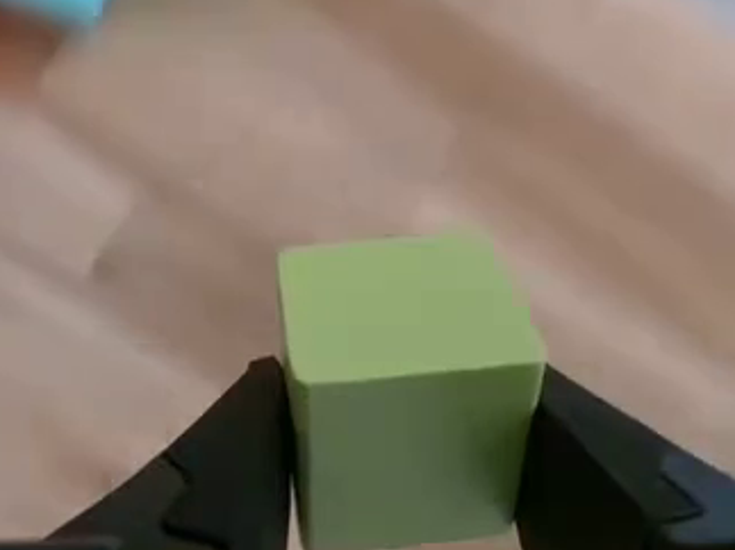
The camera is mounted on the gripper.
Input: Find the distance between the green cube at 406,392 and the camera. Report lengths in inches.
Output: 3.3
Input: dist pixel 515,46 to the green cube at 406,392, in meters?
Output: 0.229
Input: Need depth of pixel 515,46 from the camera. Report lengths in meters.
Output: 0.282
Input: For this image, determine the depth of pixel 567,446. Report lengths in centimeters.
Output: 8.0
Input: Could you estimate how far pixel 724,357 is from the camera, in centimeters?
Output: 29.5
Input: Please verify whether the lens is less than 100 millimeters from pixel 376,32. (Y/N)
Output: N
